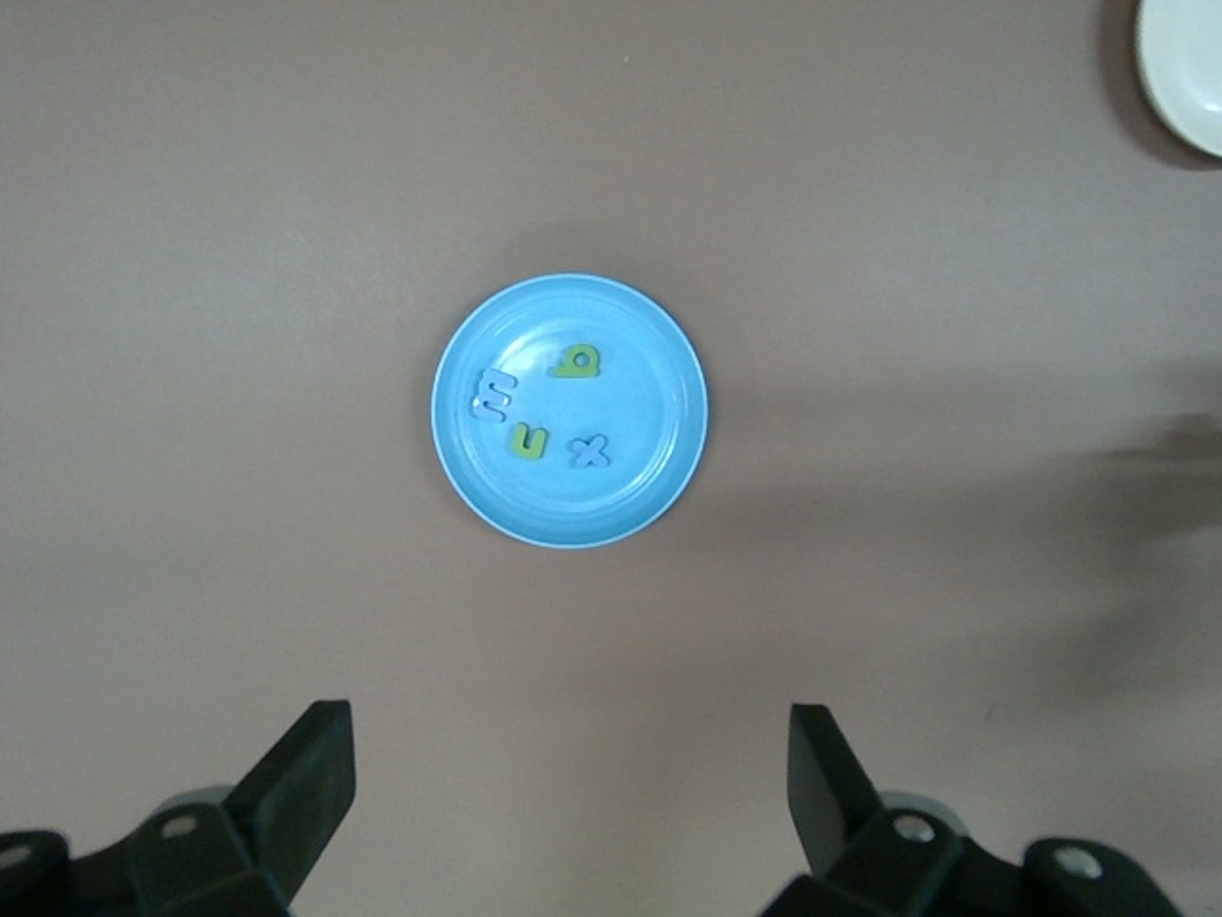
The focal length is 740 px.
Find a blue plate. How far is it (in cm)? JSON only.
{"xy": [569, 400], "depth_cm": 55.3}
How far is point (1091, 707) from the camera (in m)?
0.64
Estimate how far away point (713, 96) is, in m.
0.53
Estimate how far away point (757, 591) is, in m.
0.59
